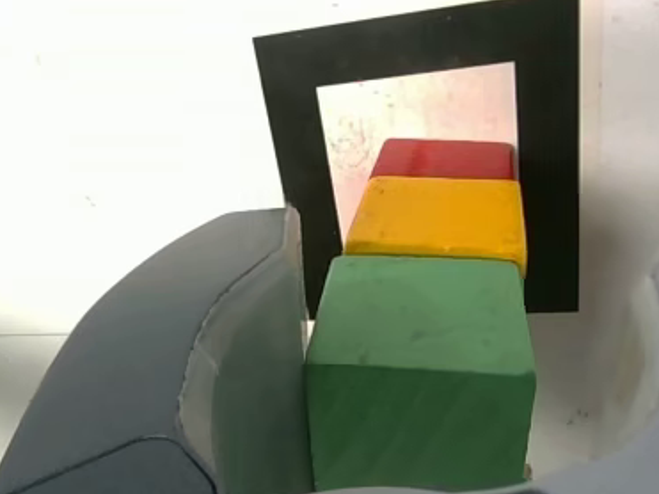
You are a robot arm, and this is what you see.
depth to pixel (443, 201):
17.2 cm
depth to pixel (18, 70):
24.4 cm
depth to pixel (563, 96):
21.4 cm
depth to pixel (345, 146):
23.4 cm
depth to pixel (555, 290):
24.3 cm
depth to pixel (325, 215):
24.7 cm
